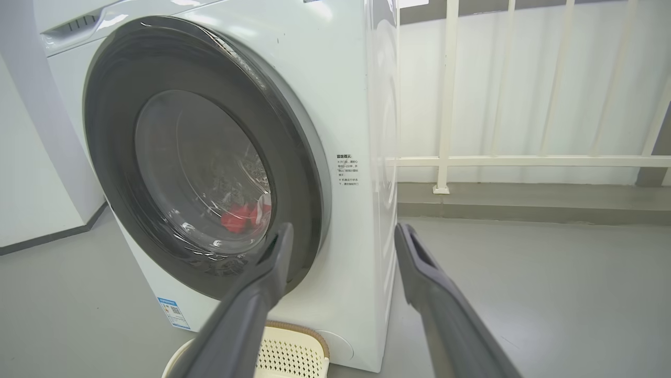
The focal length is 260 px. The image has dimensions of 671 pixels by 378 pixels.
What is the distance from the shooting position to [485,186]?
49.40 inches

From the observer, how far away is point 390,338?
619 millimetres

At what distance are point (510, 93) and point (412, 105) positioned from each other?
1.314 ft

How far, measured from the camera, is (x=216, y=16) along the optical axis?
0.328 meters

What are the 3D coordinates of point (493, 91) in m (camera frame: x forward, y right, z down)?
(1.058, 0.677, -0.407)

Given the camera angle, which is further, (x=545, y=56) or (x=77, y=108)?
(x=545, y=56)

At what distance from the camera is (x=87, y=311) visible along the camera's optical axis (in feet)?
2.695

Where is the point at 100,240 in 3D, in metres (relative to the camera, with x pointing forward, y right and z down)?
(1.300, -1.232, 0.280)

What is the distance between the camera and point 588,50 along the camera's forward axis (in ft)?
3.010

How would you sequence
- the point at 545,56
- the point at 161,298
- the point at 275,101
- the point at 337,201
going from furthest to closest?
the point at 545,56 → the point at 161,298 → the point at 337,201 → the point at 275,101

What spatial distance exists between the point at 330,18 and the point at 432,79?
94.0cm

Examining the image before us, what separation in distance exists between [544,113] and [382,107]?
1.022m

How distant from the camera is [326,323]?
1.616 ft

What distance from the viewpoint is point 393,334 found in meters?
0.630

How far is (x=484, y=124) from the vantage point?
1118 mm

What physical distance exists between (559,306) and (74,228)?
222.7 centimetres

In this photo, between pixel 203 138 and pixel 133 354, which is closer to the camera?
pixel 203 138
